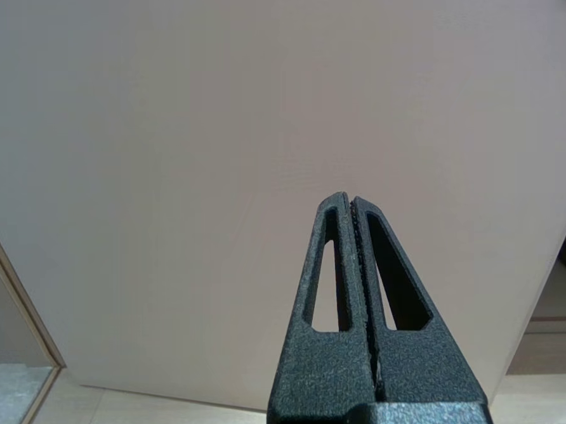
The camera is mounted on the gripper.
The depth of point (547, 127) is 48.1 cm.
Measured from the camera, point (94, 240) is 72.4 cm away.
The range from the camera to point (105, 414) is 95.6 cm.
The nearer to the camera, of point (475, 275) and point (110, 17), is point (110, 17).
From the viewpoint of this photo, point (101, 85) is 56.1 cm away.
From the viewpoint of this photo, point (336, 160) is 55.6 cm away.
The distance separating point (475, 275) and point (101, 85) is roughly 60.0 cm.
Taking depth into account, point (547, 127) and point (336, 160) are 26.1 cm apart.
